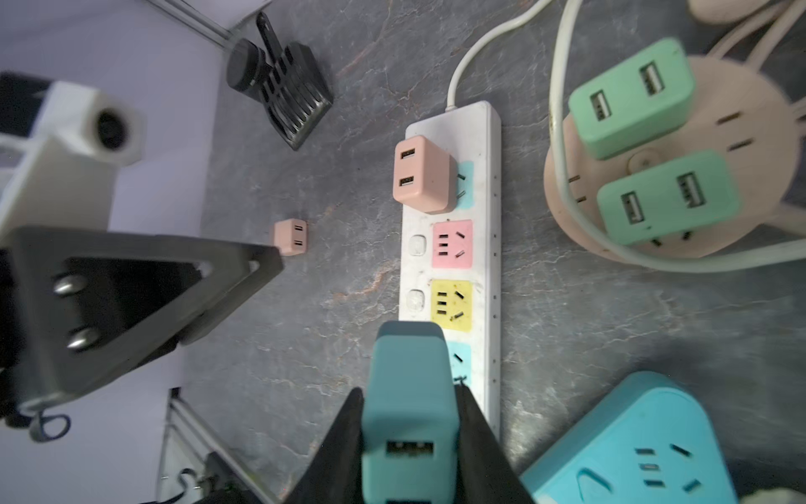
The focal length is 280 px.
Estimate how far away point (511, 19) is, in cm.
24.2
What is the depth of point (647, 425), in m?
0.142
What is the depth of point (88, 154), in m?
0.131
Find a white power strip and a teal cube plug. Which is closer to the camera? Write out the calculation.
White power strip: at (466, 130), depth ~ 22.1 cm
Teal cube plug: at (631, 106), depth ~ 12.1 cm
Comparison: 12.1 < 22.1
Answer: teal cube plug
